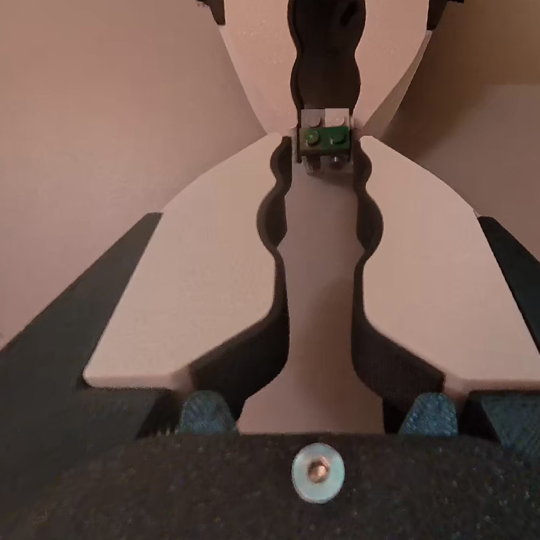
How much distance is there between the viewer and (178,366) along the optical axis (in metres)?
0.071

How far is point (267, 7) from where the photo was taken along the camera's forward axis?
0.412ft

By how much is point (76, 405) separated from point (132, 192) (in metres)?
0.148

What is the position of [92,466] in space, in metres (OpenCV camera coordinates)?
(-0.019, 0.020, 0.058)

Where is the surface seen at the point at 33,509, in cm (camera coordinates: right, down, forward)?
(-2.4, 2.3, 5.6)

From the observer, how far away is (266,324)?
75 mm

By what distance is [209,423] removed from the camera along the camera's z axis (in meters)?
0.064

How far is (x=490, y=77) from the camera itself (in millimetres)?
179

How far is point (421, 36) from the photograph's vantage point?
125mm

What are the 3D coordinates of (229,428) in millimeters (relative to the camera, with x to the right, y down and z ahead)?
(-4, 19, 64)

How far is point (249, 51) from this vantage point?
0.439 feet

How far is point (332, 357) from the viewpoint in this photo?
0.633 feet

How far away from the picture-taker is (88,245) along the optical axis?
0.204 m
